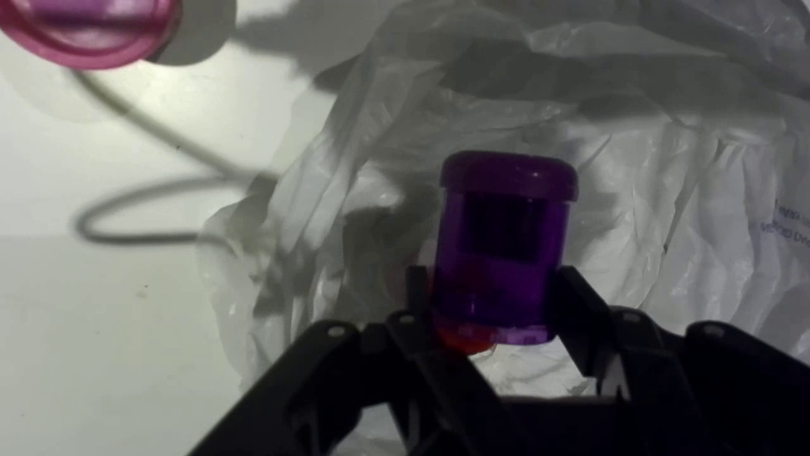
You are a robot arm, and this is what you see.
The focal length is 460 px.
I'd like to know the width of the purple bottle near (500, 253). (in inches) The purple bottle near (500, 253): about 1.6 inches.
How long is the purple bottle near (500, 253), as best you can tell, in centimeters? About 5.8 centimeters.
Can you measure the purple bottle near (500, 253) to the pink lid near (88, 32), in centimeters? approx 13.7 centimeters
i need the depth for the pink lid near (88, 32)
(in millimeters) Estimated at 134 millimeters.
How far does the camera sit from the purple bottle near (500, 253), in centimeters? The purple bottle near (500, 253) sits about 14.4 centimeters away.
